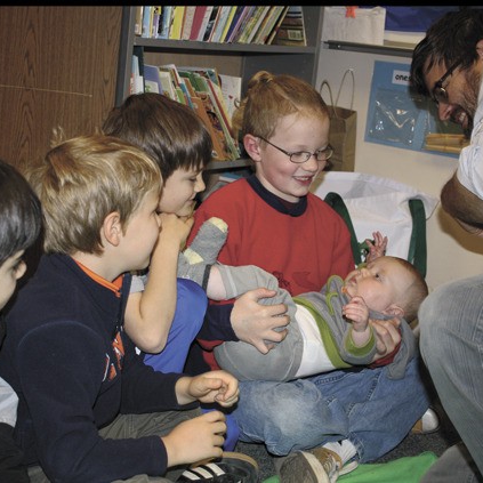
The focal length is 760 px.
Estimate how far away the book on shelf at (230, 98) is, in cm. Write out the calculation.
Opposite edges: (222, 74), (232, 122)
Physical size ≈ 21.1 cm
Apparent size = √((232 − 222)² + (122 − 74)²) = 49 px
Distance from the camera = focal length × physical size ÷ apparent size = 760 × 21.1 ÷ 49 = 327.3 cm
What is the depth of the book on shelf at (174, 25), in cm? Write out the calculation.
Opposite edges: (179, 6), (172, 39)
Physical size ≈ 12.4 cm
Apparent size = √((179 − 172)² + (39 − 6)²) = 34 px
Distance from the camera = focal length × physical size ÷ apparent size = 760 × 12.4 ÷ 34 = 277.2 cm
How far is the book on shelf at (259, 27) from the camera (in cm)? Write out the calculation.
Opposite edges: (270, 6), (246, 43)
Physical size ≈ 17.9 cm
Apparent size = √((270 − 246)² + (43 − 6)²) = 44 px
Distance from the camera = focal length × physical size ÷ apparent size = 760 × 17.9 ÷ 44 = 309.2 cm
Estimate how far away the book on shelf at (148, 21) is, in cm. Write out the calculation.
Opposite edges: (148, 6), (147, 37)
Physical size ≈ 11.1 cm
Apparent size = √((148 − 147)² + (37 − 6)²) = 31 px
Distance from the camera = focal length × physical size ÷ apparent size = 760 × 11.1 ÷ 31 = 272.1 cm
